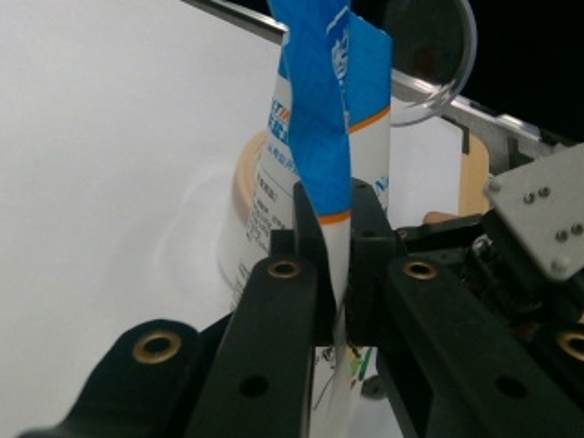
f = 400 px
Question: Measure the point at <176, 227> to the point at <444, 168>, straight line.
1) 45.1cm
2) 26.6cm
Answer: 2)

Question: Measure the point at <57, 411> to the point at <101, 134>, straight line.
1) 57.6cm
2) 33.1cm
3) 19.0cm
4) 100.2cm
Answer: 3)

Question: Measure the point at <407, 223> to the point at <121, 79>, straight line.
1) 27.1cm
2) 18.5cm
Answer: 1)

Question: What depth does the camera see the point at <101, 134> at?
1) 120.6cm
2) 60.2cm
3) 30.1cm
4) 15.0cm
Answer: 3)

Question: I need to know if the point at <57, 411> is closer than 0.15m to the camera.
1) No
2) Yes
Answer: 1)

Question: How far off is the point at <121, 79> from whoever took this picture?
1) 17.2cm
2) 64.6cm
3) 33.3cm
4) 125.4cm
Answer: 3)

